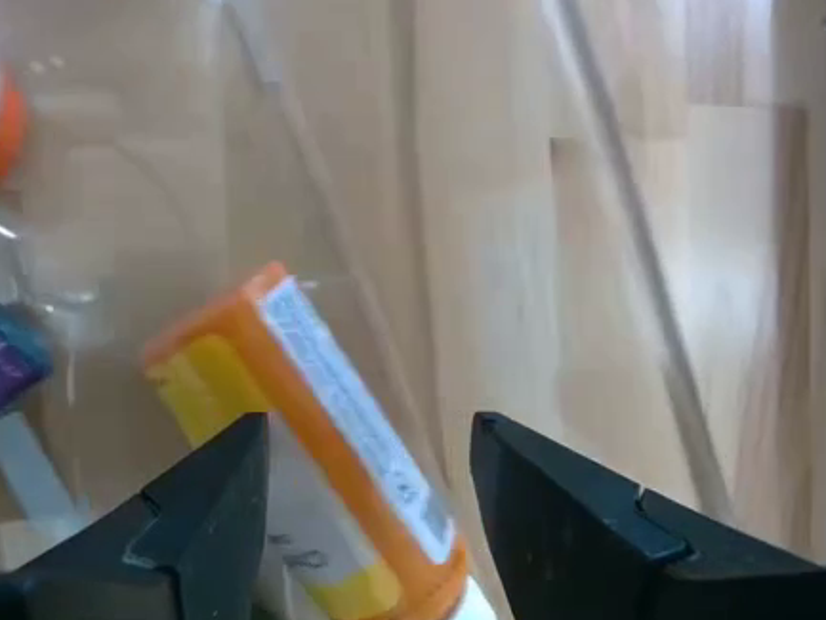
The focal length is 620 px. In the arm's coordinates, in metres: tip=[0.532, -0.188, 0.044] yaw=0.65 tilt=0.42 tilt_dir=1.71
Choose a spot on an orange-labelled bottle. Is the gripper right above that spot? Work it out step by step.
Orange-labelled bottle: at (327, 475)
Going straight down, the gripper lands at: (368, 439)
Gap right in the image ≈ -0.008 m
Gap up in the image ≈ -0.007 m
Image right, in the arm's axes = (cos(yaw), sin(yaw)) = (cos(0.65), sin(0.65)) = (0.796, 0.605)
Image up, in the arm's axes = (-sin(yaw), cos(yaw)) = (-0.605, 0.796)
Move = gap right · image right + gap up · image up = -0.008 · (0.796, 0.605) + (-0.007) · (-0.605, 0.796) = (-0.002, -0.010) m
New position = tip + move = (0.532, -0.188) + (-0.002, -0.010) = (0.530, -0.198) m
Distance to move = √((-0.002)² + (-0.010)²) = 0.010 m
Lined up (within 0.02 m)? 0.010 < 0.02, so yes
